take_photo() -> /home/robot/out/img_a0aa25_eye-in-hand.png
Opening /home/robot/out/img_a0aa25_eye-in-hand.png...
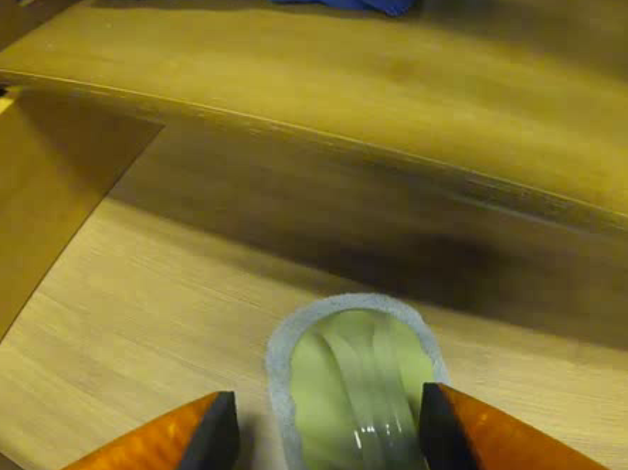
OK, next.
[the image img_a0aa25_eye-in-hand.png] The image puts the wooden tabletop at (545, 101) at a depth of 14.5 cm.
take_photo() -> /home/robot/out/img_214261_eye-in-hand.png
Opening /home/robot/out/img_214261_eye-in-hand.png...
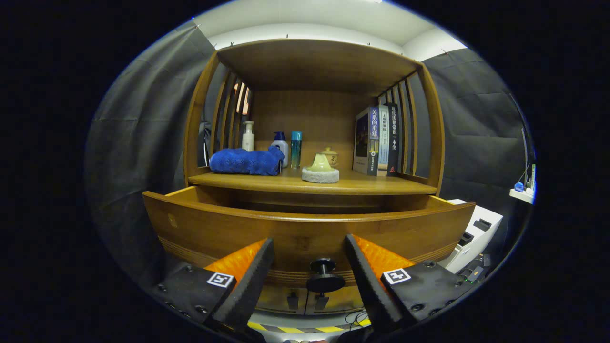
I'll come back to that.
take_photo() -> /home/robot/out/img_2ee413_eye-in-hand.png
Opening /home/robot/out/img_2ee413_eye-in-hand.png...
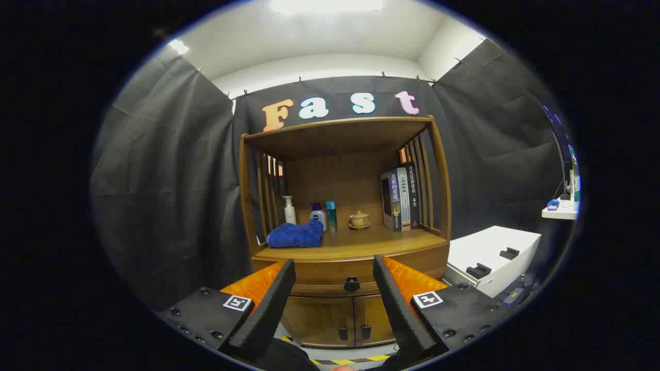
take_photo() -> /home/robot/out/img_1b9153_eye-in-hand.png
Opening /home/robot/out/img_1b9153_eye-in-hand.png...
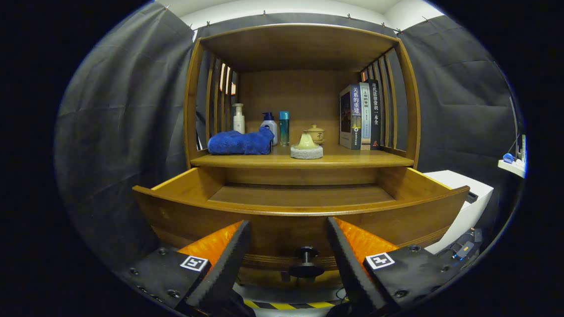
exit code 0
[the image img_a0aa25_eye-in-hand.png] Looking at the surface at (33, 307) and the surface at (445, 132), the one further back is the surface at (33, 307).
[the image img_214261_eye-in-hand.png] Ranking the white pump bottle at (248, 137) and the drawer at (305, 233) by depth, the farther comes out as the white pump bottle.
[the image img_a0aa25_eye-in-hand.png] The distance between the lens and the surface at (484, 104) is 14.2 cm.
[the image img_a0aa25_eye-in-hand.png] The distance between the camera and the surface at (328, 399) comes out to 15.4 cm.
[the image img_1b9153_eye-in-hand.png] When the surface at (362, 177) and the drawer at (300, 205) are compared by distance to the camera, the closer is the drawer at (300, 205).
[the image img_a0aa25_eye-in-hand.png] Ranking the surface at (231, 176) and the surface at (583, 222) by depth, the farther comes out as the surface at (231, 176).
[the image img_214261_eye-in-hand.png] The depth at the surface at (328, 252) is 15.0 cm.
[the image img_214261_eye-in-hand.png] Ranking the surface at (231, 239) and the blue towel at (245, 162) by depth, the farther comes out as the blue towel at (245, 162).
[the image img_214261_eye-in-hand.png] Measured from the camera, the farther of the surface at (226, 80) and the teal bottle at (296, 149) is the teal bottle at (296, 149).
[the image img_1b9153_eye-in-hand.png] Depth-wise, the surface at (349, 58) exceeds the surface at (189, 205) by 27.8 cm.
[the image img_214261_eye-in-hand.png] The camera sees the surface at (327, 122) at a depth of 59.6 cm.
